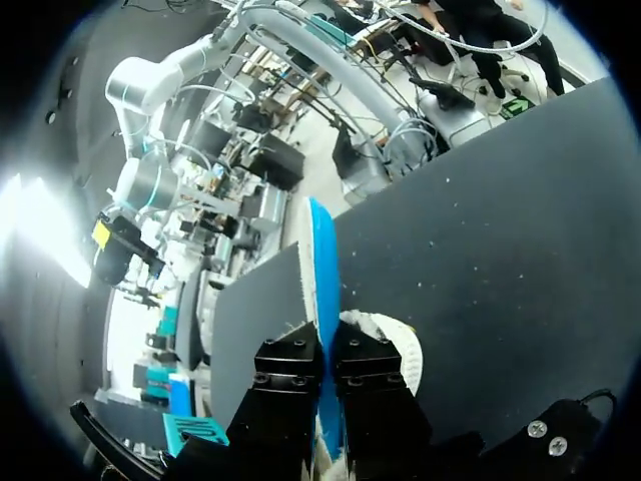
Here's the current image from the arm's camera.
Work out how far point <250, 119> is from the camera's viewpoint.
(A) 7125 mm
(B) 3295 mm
(B)
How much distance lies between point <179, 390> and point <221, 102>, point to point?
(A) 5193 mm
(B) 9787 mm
(A)
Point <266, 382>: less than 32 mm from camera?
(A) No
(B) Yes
(A)
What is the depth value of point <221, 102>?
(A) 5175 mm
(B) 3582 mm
(B)
